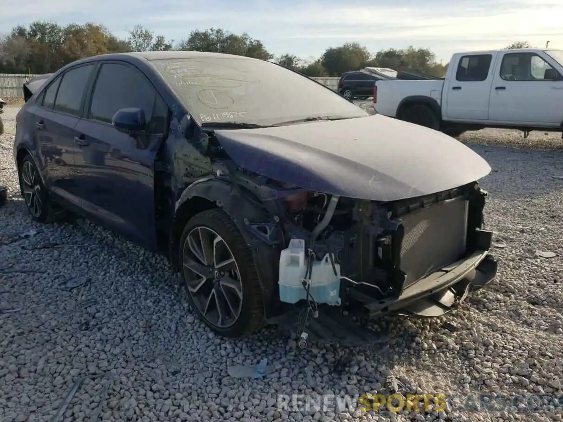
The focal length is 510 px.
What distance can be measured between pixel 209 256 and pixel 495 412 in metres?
1.88

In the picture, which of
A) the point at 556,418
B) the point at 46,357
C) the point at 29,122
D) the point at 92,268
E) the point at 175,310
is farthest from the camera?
the point at 29,122

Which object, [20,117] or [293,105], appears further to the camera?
[20,117]

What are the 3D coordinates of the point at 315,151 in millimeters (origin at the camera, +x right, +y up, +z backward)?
(201, 357, -3043)

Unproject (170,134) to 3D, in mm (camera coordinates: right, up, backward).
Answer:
(-767, 527, -3521)

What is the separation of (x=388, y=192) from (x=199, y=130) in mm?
1332

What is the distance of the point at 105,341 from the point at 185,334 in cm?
51

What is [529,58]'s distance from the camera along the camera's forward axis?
9.90 metres

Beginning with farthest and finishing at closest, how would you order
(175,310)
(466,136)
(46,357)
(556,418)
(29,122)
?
(466,136) → (29,122) → (175,310) → (46,357) → (556,418)

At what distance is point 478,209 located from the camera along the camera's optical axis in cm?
357

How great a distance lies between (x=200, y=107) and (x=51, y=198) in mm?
2504

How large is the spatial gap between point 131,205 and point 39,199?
6.98 feet

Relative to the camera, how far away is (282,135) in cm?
332

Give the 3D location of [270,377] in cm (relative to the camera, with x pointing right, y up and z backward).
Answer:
(-6, -96, -294)

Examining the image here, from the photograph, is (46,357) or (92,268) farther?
(92,268)

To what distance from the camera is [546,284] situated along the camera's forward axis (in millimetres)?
4028

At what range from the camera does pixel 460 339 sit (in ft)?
10.8

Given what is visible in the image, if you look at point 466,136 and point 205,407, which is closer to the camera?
point 205,407

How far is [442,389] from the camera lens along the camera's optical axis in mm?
2824

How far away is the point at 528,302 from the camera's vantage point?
3777 mm

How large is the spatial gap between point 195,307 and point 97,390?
87 cm

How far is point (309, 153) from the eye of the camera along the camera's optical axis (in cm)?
300

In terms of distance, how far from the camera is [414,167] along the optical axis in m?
2.99
